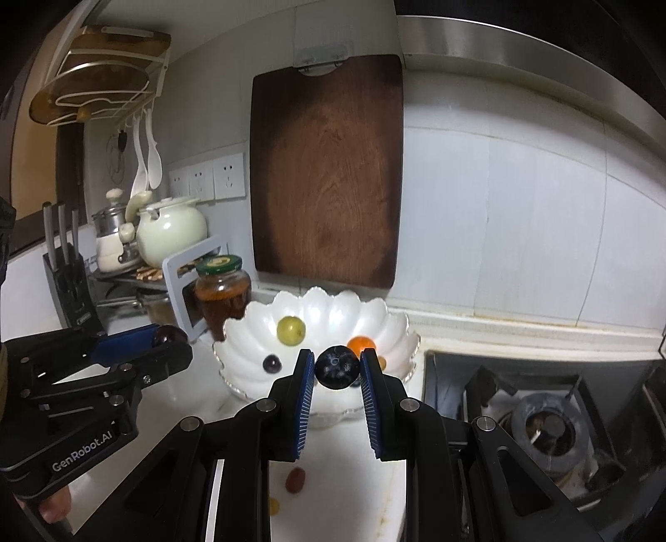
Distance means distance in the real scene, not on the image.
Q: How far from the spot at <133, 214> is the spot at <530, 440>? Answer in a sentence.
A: A string stretched from the spot at <530, 440> to the spot at <133, 214> would measure 73.4 centimetres.
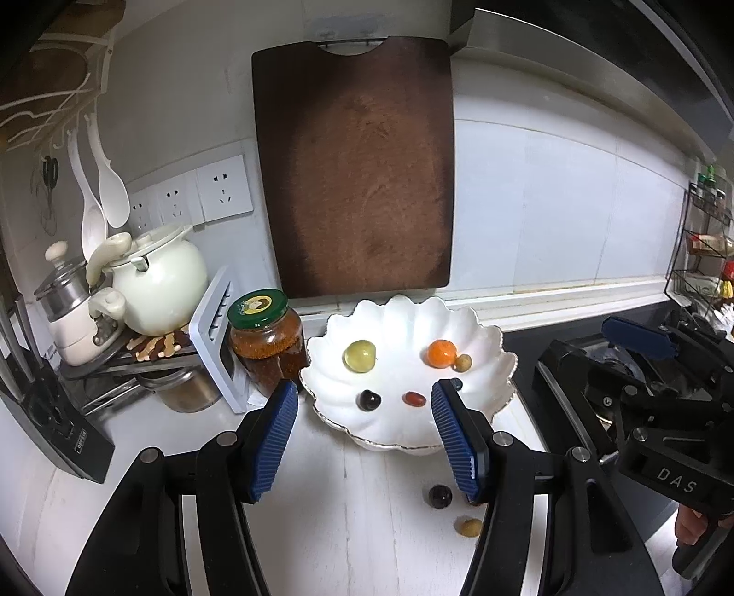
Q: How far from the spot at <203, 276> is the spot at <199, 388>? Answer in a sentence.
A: A string stretched from the spot at <199, 388> to the spot at <203, 276> would measure 16.2 centimetres.
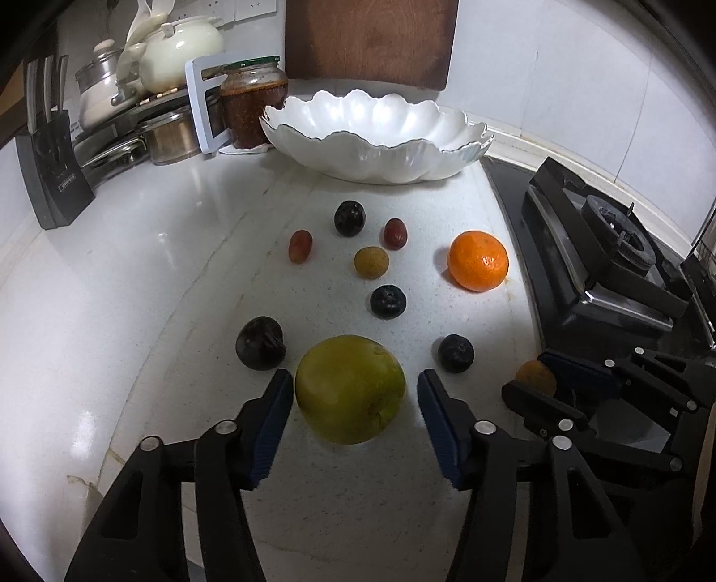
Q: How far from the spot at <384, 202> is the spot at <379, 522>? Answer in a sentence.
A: A string stretched from the spot at <379, 522> to the spot at <384, 202> would measure 25.4 centimetres.
